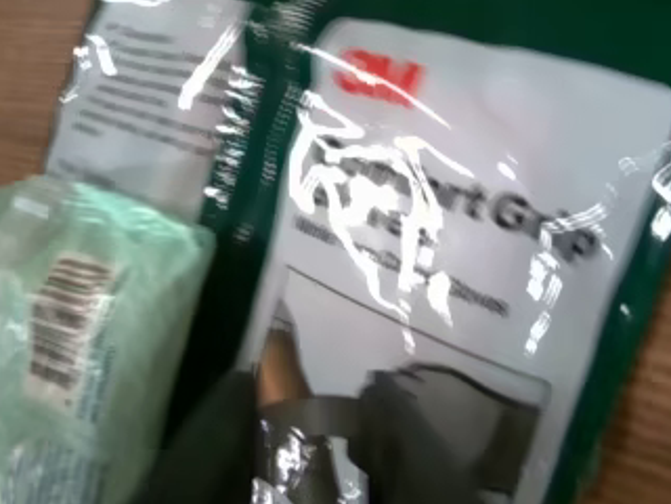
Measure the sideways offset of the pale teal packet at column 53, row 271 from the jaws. 51 mm left or so.
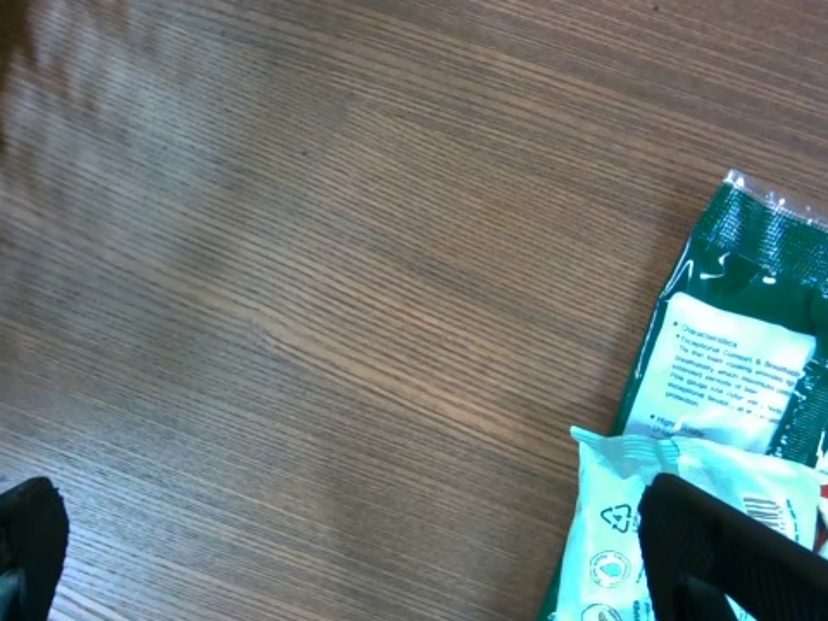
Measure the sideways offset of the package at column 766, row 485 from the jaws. 137 mm right or so.
